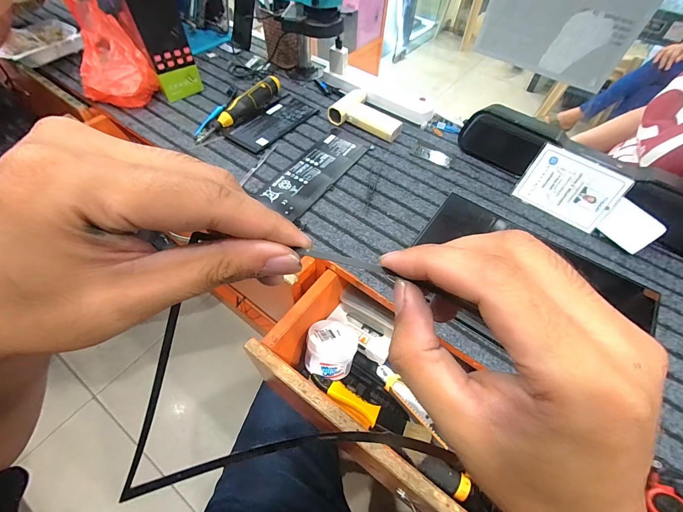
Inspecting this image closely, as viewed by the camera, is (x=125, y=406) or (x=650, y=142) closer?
(x=650, y=142)

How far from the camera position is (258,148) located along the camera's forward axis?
59.6cm

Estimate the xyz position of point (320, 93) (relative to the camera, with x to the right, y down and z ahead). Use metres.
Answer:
(-0.046, -0.365, 0.720)

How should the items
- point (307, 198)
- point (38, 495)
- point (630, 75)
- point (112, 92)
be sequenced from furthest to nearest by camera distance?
point (630, 75), point (38, 495), point (112, 92), point (307, 198)

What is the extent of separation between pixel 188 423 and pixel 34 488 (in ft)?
1.318

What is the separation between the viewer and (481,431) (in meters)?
0.114

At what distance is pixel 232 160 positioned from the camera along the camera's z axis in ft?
1.884

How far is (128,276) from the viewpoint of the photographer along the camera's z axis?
4.41 inches

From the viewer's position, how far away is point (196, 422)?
40.44 inches

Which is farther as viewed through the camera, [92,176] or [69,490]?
[69,490]

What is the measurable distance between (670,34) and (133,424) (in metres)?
3.202

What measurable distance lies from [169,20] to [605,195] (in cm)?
79.9

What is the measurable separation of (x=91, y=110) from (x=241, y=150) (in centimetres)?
36.5

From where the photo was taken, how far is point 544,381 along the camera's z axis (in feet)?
0.313

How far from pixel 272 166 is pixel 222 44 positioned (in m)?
0.525

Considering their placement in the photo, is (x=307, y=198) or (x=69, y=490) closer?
(x=307, y=198)

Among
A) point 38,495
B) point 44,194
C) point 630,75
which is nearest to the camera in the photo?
point 44,194

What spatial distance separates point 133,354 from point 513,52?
4.484ft

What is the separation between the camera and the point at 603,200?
1.631 ft

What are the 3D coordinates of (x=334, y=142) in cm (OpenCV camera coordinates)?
(-1.3, -21.7, 60.9)

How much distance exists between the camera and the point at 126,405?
3.461 feet

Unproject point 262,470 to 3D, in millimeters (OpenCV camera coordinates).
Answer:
(-116, 316, 473)

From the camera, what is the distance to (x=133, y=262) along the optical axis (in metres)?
0.112
